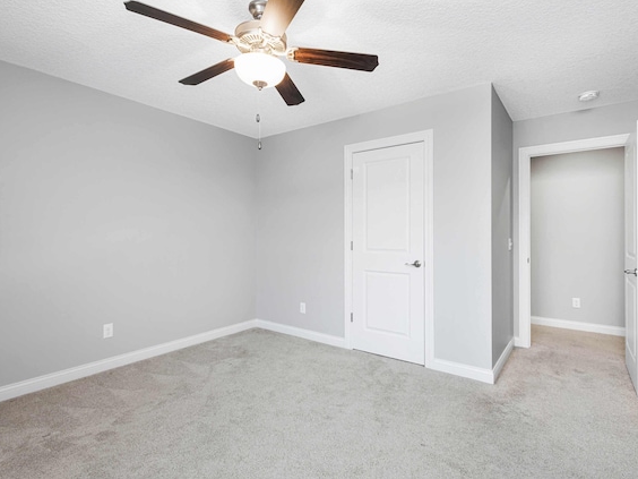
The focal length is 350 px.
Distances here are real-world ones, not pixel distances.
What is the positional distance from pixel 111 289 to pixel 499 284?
342 centimetres

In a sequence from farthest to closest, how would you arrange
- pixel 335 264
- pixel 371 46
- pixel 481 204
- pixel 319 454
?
pixel 335 264, pixel 481 204, pixel 371 46, pixel 319 454

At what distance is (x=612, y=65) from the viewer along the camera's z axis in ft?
7.97

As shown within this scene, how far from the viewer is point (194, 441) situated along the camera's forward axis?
1997 mm

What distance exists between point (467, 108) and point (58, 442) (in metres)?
3.61

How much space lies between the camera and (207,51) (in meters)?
2.32

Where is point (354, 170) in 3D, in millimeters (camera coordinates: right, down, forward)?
(365, -704, 3529)

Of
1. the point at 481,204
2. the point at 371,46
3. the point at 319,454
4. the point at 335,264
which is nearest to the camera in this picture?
the point at 319,454

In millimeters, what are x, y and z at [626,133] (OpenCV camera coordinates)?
(2781, -962, 3102)

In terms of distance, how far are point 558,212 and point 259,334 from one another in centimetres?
401

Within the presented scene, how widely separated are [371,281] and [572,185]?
295cm

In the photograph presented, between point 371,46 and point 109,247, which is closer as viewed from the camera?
point 371,46

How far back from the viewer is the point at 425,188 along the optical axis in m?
3.06

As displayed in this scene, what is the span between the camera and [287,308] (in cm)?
410

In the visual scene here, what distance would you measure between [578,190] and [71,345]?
558 cm

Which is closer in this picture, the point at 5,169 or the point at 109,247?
the point at 5,169

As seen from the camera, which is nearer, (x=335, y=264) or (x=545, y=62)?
(x=545, y=62)

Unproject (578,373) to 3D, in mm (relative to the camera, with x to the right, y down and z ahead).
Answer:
(2200, 1131, 2913)

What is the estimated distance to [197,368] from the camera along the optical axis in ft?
10.0

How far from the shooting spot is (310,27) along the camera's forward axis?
201 centimetres

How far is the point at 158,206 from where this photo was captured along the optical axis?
3.41 m

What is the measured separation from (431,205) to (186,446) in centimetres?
250

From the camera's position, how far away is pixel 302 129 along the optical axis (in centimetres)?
396
